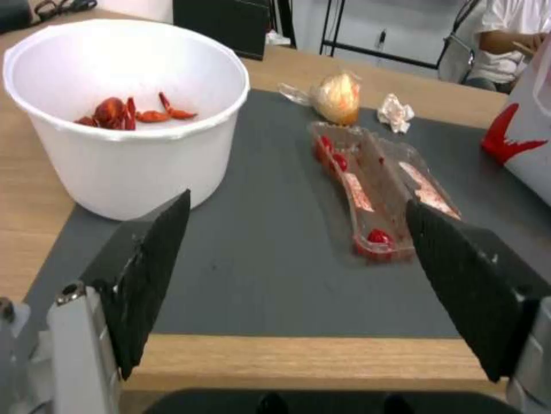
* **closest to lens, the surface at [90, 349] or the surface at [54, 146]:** The surface at [90, 349]
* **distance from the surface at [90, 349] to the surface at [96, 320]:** 1 cm
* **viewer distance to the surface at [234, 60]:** 35 cm
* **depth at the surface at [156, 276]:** 10 cm
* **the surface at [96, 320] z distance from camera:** 7 cm
